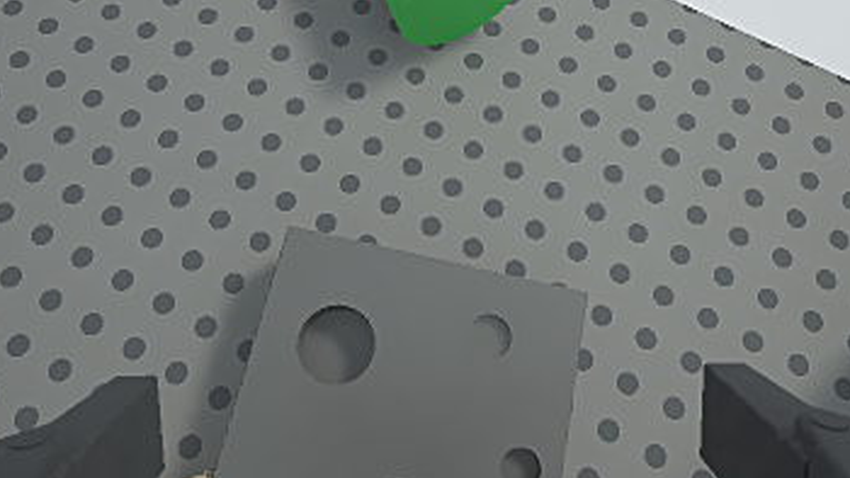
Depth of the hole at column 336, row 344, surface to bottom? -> 13mm
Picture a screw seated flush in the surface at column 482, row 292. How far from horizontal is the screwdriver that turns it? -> 90 deg
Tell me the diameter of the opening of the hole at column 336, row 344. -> 26mm
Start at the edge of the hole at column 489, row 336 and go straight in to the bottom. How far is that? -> 3mm
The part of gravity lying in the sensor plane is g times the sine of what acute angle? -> 14 deg
